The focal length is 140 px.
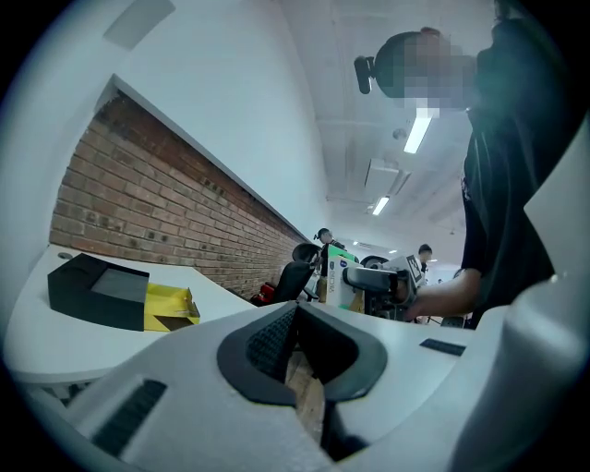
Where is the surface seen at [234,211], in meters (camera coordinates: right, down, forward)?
(-0.507, -0.199, 1.095)

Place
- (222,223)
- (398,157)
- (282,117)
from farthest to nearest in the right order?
(398,157)
(282,117)
(222,223)

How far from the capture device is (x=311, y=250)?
1.07m

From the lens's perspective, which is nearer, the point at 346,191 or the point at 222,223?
the point at 222,223

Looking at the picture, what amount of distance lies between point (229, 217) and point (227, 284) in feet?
2.02

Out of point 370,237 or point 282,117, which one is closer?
point 282,117

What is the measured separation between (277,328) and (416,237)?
18.443 feet

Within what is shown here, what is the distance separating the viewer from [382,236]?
14.206 ft

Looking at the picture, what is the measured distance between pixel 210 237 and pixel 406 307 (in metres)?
1.10

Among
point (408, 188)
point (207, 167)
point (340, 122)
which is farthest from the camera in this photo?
point (408, 188)

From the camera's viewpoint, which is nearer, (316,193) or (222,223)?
(222,223)

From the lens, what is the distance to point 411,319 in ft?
0.64

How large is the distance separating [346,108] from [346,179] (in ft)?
6.19

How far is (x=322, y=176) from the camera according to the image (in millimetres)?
3026

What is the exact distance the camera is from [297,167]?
1.71m

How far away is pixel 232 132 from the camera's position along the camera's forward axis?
2.302 ft

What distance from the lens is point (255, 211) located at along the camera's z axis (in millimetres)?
1349

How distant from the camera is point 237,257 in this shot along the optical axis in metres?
1.25

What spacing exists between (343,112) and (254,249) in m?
2.36

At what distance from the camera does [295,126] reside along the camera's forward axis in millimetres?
1389

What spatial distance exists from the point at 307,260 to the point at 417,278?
890 millimetres

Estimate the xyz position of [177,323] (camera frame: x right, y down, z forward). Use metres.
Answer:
(-0.320, 0.242, 0.277)

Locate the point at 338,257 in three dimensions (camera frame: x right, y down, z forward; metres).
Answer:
(0.065, 0.032, 0.203)
